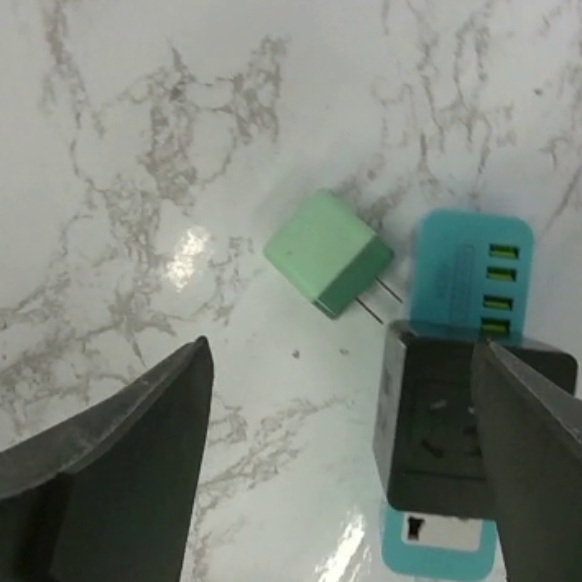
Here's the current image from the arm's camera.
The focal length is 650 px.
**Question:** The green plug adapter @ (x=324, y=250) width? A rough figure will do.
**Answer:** 4cm

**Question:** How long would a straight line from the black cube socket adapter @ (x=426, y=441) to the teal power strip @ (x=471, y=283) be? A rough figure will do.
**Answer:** 8cm

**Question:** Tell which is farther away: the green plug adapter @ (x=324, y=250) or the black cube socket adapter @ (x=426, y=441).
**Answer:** the green plug adapter

